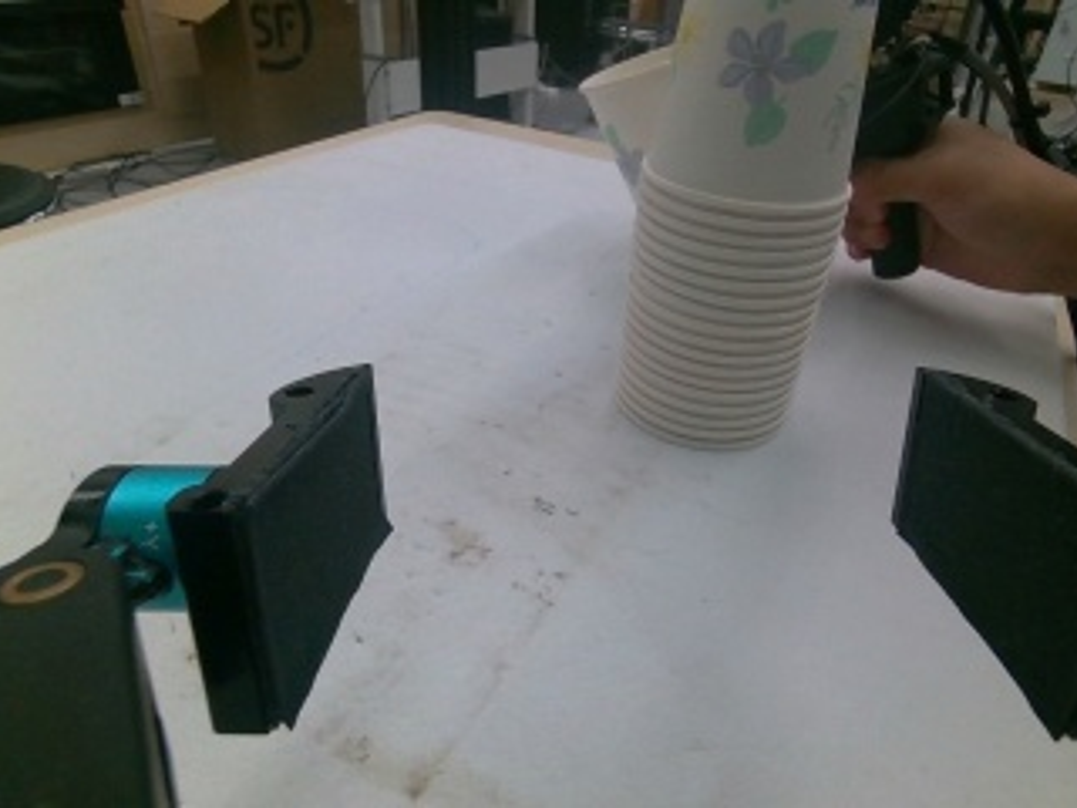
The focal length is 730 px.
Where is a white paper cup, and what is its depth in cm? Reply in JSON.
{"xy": [755, 129], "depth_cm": 21.6}
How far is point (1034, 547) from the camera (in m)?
0.078
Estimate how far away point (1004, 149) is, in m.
0.328
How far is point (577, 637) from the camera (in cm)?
20.0
